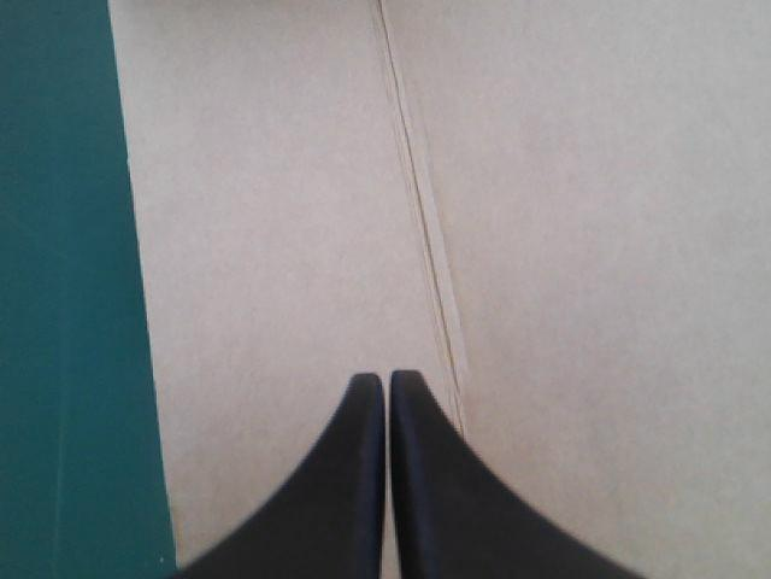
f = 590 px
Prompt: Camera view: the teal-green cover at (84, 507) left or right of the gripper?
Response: left

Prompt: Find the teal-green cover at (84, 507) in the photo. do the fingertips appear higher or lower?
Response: higher

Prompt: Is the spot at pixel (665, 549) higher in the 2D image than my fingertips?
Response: no

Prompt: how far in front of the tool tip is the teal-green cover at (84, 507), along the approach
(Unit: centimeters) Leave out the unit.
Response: 8.5

